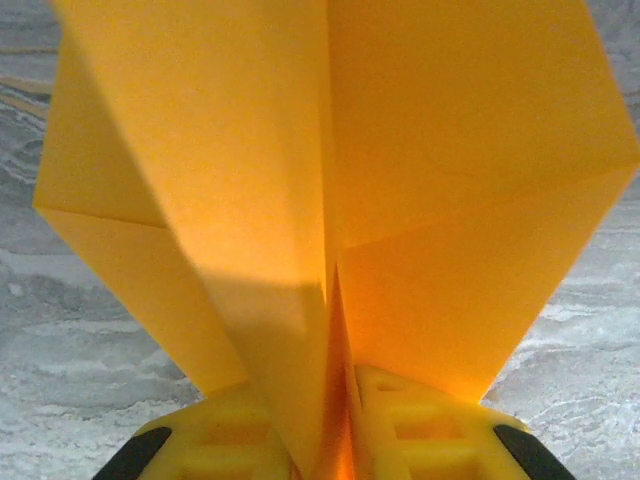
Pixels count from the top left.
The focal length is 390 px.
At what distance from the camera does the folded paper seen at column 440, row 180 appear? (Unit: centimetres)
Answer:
Around 6.7 centimetres.
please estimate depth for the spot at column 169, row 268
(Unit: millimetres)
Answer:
That's 68 millimetres.
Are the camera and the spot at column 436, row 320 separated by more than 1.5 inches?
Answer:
yes
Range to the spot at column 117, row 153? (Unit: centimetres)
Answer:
The depth is 6.4 centimetres.
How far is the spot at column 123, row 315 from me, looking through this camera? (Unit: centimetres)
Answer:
Approximately 8.5 centimetres.
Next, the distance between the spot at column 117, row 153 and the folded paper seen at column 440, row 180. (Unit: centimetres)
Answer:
Roughly 5.4 centimetres in a straight line.
